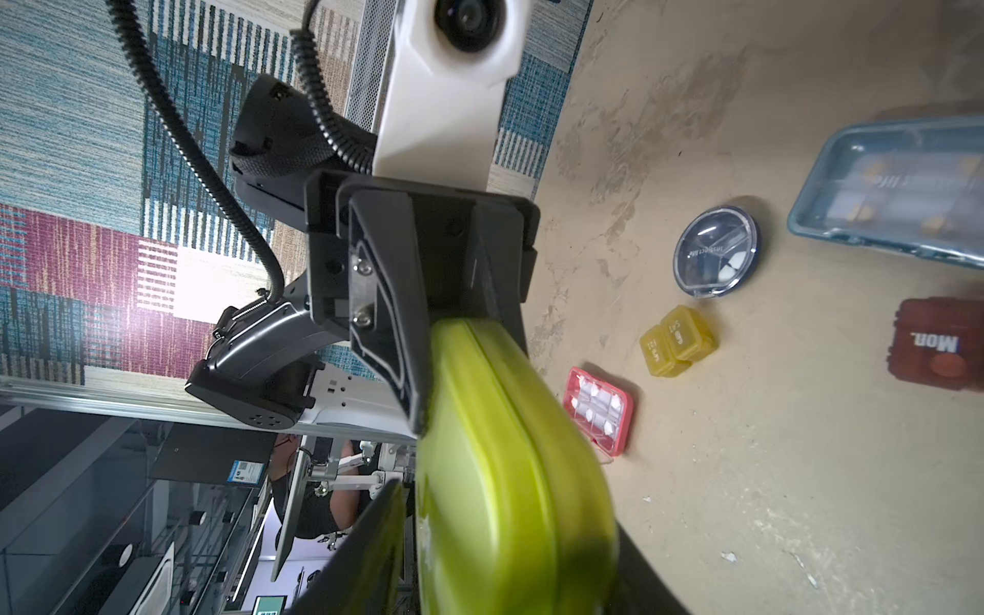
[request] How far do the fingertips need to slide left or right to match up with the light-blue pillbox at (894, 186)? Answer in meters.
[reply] right by 0.233 meters
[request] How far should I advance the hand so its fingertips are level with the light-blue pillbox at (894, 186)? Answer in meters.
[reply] 0.144 meters
